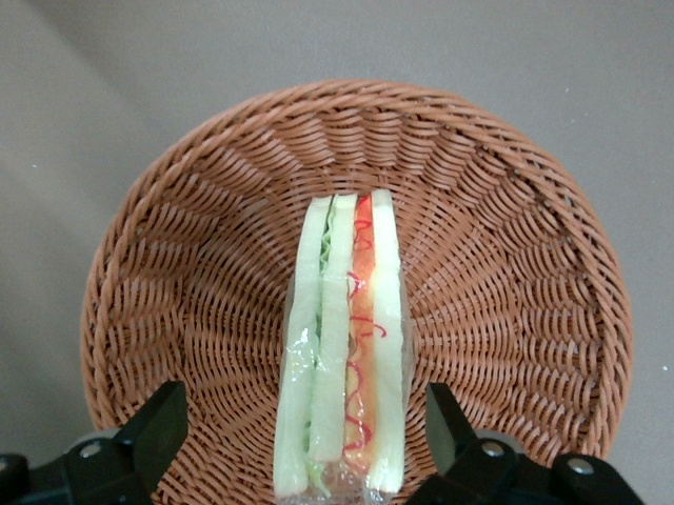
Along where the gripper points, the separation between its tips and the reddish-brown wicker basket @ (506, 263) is nine centimetres.
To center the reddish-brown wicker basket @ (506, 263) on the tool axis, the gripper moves eleven centimetres right and three centimetres up.
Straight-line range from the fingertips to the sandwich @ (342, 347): two centimetres.
